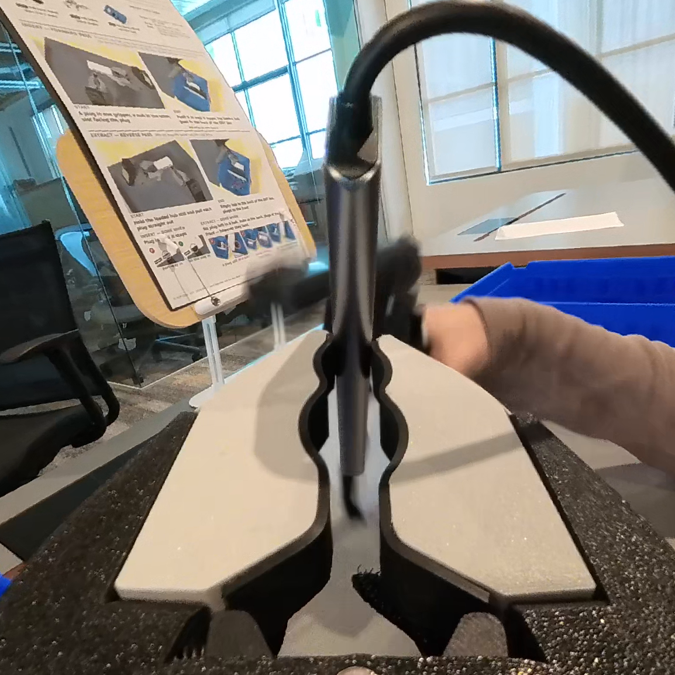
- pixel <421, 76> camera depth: 4.44 m
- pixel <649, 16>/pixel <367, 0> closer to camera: Pixel <649, 16>
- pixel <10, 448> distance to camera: 1.24 m
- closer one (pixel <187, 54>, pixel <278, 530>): Pixel <278, 530>
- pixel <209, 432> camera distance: 0.09 m
